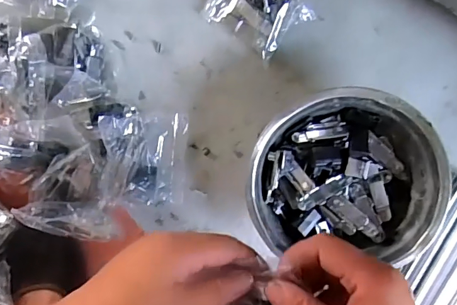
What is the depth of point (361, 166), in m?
0.406
